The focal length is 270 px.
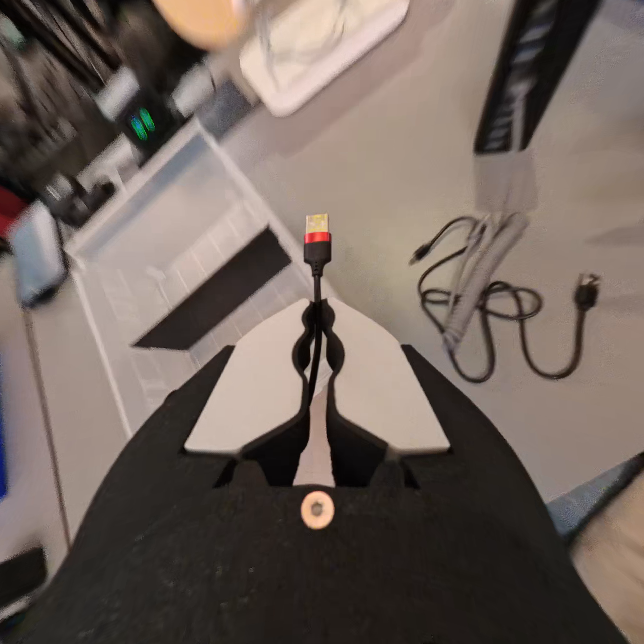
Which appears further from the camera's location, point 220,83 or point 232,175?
point 220,83

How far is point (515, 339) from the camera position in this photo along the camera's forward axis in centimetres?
24.8

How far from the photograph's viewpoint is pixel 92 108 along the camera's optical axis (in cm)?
182.1

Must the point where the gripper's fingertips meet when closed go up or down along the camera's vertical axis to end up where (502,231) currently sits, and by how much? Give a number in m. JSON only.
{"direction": "up", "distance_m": 0.080}

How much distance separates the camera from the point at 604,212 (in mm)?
248

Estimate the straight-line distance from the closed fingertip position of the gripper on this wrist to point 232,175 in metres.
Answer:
0.290

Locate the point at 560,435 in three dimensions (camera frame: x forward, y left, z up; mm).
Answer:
(223, -197, -94)

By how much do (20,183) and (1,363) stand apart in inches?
92.81

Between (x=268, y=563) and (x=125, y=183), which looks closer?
(x=268, y=563)

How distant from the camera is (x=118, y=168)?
49.1 centimetres

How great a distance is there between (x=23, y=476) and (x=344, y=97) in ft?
2.391

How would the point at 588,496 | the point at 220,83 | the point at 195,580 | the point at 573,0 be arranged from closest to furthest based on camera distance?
the point at 195,580 → the point at 573,0 → the point at 588,496 → the point at 220,83

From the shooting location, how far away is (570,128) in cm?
27.2

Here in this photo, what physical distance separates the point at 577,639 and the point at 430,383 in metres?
0.050

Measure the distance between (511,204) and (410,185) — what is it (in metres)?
0.105

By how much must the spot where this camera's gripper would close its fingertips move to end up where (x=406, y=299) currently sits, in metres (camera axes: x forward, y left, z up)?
(0.144, -0.091, 0.014)

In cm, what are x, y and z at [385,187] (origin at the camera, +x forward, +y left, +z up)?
(32.1, -7.5, 16.0)

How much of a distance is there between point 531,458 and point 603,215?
0.750 ft

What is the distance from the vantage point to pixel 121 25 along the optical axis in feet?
6.361

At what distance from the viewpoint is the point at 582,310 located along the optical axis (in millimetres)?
234

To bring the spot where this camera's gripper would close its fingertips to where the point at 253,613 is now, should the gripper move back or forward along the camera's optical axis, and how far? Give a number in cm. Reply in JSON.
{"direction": "back", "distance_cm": 10.5}

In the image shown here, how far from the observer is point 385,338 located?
0.098 m

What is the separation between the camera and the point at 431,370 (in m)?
0.084

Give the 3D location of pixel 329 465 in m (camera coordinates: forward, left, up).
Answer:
(0.275, -0.007, -0.146)

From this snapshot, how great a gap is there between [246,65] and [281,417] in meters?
0.579

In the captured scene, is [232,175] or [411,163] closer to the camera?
[411,163]

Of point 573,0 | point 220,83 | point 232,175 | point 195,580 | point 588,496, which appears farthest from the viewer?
point 220,83
